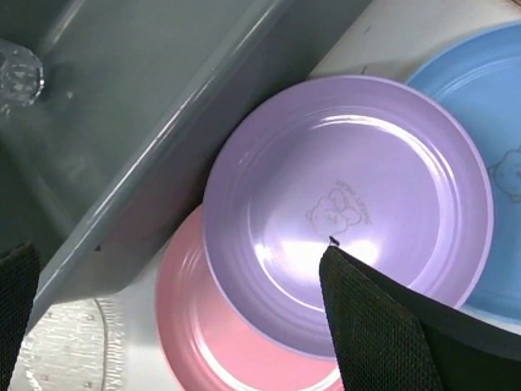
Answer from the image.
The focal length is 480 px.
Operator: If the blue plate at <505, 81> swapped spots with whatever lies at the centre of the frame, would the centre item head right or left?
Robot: right
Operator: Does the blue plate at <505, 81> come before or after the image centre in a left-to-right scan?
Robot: after
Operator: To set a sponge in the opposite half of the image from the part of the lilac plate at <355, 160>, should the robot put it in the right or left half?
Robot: left
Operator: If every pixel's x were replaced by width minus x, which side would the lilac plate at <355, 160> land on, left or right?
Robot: left
